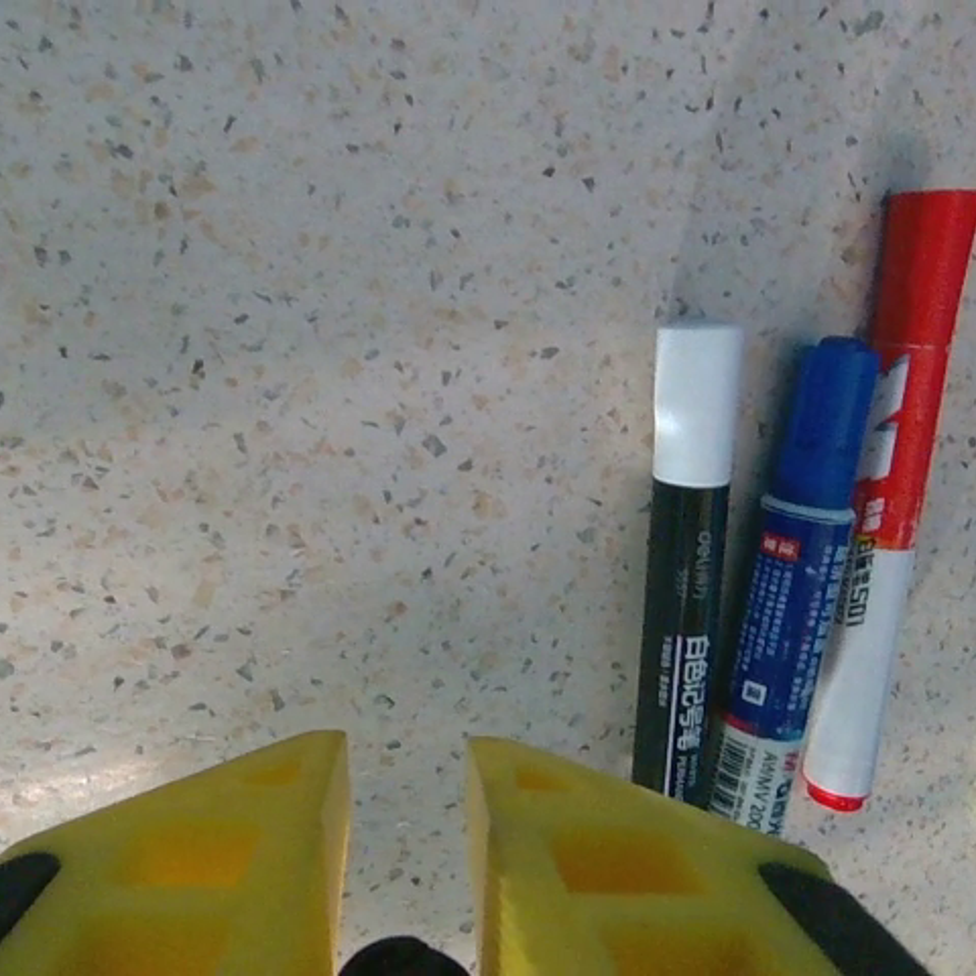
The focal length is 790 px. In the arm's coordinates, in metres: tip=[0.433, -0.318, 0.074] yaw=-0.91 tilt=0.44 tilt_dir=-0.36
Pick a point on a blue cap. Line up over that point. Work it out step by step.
Blue cap: at (838, 367)
Where the gripper would land: (290, 603)
Offset right in the image ≈ 0.108 m
Offset up in the image ≈ 0.040 m
Image right, in the arm's axes = (cos(yaw), sin(yaw)) = (cos(-0.91), sin(-0.91)) = (0.614, -0.790)
Image up, in the arm's axes = (-sin(yaw), cos(yaw)) = (0.790, 0.614)
Move = offset right × image right + offset up × image up = 0.108 × (0.614, -0.790) + 0.040 × (0.790, 0.614) = (0.098, -0.061) m
New position = tip + move = (0.433, -0.318) + (0.098, -0.061) = (0.531, -0.379) m
Distance to move = √(0.098² + (-0.061)²) = 0.115 m
Lined up already (within 0.02 m)? 0.115 ≥ 0.02, so no
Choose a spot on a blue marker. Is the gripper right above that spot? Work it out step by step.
Blue marker: at (808, 517)
Where the gripper would land: (290, 603)
Offset right in the image ≈ 0.103 m
Offset up in the image ≈ 0.010 m
Image right, in the arm's axes = (cos(yaw), sin(yaw)) = (cos(-0.91), sin(-0.91)) = (0.614, -0.790)
Image up, in the arm's axes = (-sin(yaw), cos(yaw)) = (0.790, 0.614)
Move = offset right × image right + offset up × image up = 0.103 × (0.614, -0.790) + 0.010 × (0.790, 0.614) = (0.071, -0.075) m
New position = tip + move = (0.433, -0.318) + (0.071, -0.075) = (0.504, -0.393) m
Distance to move = √(0.071² + (-0.075)²) = 0.103 m
Lined up (within 0.02 m)? 0.103 ≥ 0.02, so no
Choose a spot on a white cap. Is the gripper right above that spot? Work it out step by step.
White cap: at (700, 354)
Where the gripper would land: (290, 603)
Offset right in the image ≈ 0.074 m
Offset up in the image ≈ 0.044 m
Image right, in the arm's axes = (cos(yaw), sin(yaw)) = (cos(-0.91), sin(-0.91)) = (0.614, -0.790)
Image up, in the arm's axes = (-sin(yaw), cos(yaw)) = (0.790, 0.614)
Move = offset right × image right + offset up × image up = 0.074 × (0.614, -0.790) + 0.044 × (0.790, 0.614) = (0.080, -0.031) m
New position = tip + move = (0.433, -0.318) + (0.080, -0.031) = (0.513, -0.349) m
Distance to move = √(0.080² + (-0.031)²) = 0.086 m
Lined up (within 0.02 m)? 0.086 ≥ 0.02, so no
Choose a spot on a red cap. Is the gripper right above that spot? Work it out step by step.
Red cap: at (930, 224)
Where the gripper would land: (290, 603)
Offset right in the image ≈ 0.129 m
Offset up in the image ≈ 0.068 m
Image right, in the arm's axes = (cos(yaw), sin(yaw)) = (cos(-0.91), sin(-0.91)) = (0.614, -0.790)
Image up, in the arm's axes = (-sin(yaw), cos(yaw)) = (0.790, 0.614)
Move = offset right × image right + offset up × image up = 0.129 × (0.614, -0.790) + 0.068 × (0.790, 0.614) = (0.133, -0.060) m
New position = tip + move = (0.433, -0.318) + (0.133, -0.060) = (0.566, -0.378) m
Distance to move = √(0.133² + (-0.060)²) = 0.146 m
Lined up (within 0.02 m)? 0.146 ≥ 0.02, so no
